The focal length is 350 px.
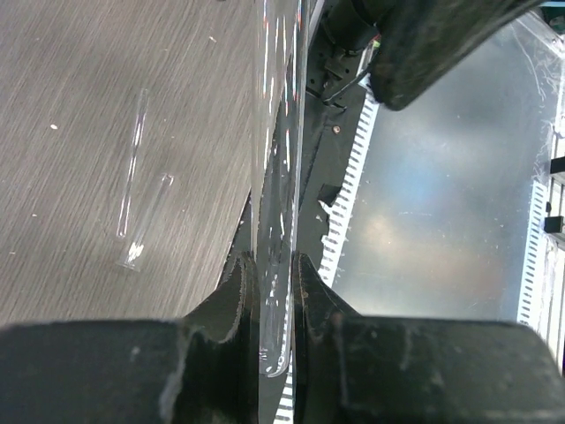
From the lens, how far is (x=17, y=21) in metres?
0.305

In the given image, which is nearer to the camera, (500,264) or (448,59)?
(448,59)

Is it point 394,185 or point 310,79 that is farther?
point 394,185

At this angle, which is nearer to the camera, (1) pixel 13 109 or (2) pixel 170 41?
(1) pixel 13 109

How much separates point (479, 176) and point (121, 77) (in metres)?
0.508

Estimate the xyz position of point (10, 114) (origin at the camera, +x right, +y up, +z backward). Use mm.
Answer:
(-234, 85, -294)

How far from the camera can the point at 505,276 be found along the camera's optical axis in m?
0.530

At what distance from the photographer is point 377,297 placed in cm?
42.8

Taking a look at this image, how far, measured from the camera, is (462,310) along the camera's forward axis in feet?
1.588

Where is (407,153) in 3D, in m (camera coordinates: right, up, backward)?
(0.171, 0.084, -0.477)

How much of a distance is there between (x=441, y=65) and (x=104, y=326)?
0.069 metres

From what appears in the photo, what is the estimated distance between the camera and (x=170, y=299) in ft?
1.083

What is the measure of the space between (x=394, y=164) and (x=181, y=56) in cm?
29.3

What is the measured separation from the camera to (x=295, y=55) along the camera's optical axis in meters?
0.118

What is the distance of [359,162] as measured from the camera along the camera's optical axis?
44.1 centimetres

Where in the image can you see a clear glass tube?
(275,132)

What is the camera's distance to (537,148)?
1.986 feet

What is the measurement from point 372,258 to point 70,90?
370 millimetres
